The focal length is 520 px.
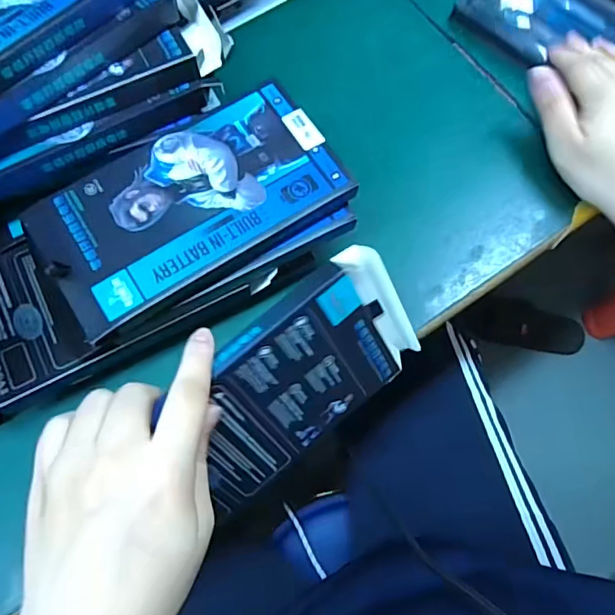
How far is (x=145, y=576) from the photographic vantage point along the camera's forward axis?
21.8 cm

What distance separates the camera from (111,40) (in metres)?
0.310

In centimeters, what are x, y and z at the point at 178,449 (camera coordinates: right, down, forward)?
(-5.8, 6.4, 23.5)

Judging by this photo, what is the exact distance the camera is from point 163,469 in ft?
0.752

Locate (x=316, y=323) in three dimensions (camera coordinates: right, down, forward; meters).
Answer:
(0.005, 0.009, 0.284)

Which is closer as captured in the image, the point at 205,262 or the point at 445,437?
the point at 205,262

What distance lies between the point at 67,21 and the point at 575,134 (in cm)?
33.0

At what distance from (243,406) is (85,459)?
86 millimetres

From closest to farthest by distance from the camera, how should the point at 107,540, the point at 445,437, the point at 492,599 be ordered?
1. the point at 107,540
2. the point at 492,599
3. the point at 445,437

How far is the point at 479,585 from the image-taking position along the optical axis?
0.963ft

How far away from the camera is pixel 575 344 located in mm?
1052

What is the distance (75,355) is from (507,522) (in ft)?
1.229

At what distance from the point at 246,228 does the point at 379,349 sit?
10.9 centimetres

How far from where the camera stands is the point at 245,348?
27.3 centimetres

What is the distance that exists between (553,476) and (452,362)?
373 mm

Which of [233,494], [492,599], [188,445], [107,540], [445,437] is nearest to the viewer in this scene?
[107,540]

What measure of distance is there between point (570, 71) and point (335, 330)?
26.7 centimetres

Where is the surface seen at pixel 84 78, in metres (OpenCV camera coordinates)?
(-0.132, -0.135, 0.308)

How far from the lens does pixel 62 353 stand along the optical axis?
31.4 cm

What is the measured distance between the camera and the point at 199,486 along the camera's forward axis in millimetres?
250

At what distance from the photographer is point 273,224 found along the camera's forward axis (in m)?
0.310

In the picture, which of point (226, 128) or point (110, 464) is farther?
point (226, 128)

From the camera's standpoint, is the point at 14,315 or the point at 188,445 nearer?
the point at 188,445
